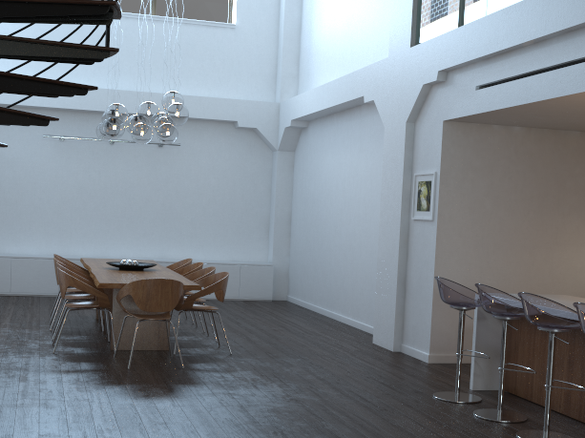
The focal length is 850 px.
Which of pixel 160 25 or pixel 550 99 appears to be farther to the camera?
pixel 160 25

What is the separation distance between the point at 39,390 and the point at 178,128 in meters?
8.24

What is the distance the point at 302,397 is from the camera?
6789 millimetres

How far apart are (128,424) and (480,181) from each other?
4.84 metres

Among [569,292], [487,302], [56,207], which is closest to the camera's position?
[487,302]

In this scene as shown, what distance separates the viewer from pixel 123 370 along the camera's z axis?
295 inches

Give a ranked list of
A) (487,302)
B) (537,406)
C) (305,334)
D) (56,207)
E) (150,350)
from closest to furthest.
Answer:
1. (487,302)
2. (537,406)
3. (150,350)
4. (305,334)
5. (56,207)

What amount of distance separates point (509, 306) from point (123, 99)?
8.92 metres

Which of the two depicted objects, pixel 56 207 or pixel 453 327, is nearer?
pixel 453 327

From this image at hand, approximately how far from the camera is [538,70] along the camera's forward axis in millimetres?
7218

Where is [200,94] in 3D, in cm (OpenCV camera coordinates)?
(-155, -208, 1431)

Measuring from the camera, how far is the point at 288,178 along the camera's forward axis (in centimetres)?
1447

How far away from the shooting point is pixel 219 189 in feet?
47.3

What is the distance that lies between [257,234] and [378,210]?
4.18 m

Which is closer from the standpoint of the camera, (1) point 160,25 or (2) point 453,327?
(2) point 453,327

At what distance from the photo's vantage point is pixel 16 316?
35.1 ft

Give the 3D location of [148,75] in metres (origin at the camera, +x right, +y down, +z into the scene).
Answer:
(-2.39, -2.37, 14.06)

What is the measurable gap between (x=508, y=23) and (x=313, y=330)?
484 cm

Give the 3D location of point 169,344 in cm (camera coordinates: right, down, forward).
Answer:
(-122, 125, 830)

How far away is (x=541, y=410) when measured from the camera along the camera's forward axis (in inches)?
267

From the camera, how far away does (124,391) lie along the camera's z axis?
21.7 feet

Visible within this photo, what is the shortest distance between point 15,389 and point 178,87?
8.50 meters

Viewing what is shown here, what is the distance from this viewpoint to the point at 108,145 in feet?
45.6
